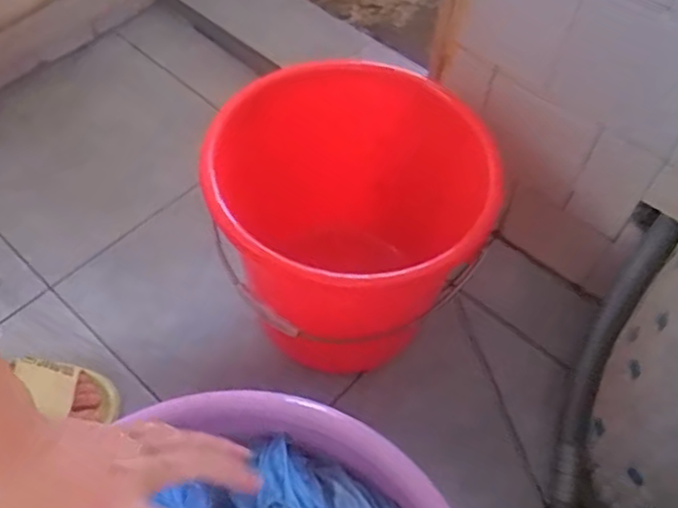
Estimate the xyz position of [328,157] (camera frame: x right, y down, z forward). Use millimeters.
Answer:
(-14, -128, 848)

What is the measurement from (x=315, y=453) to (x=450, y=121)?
405 millimetres

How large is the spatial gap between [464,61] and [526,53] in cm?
8.8

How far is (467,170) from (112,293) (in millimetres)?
497

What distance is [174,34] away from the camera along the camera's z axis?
1.146 metres

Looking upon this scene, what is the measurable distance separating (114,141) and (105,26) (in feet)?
0.786

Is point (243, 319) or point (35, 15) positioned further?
point (35, 15)

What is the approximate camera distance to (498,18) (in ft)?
2.411

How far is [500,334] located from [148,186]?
0.553 m

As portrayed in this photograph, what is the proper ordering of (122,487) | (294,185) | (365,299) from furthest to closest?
(294,185)
(365,299)
(122,487)

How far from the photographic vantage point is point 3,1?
3.035 feet

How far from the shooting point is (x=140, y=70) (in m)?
1.102

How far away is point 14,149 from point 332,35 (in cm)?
55.2

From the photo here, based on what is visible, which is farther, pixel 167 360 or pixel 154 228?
pixel 154 228

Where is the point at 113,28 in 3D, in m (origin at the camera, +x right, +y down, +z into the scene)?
(-0.402, -0.401, 1.129)

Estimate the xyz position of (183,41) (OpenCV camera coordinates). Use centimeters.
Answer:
(-27.8, -38.1, 113.7)

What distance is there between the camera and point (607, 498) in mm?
725

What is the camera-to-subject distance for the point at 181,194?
3.072 ft

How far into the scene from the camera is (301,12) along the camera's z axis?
1142 mm

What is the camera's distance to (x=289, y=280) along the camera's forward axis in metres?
0.694

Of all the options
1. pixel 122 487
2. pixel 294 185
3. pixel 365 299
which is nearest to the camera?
pixel 122 487

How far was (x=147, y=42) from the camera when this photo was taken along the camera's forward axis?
1128 millimetres
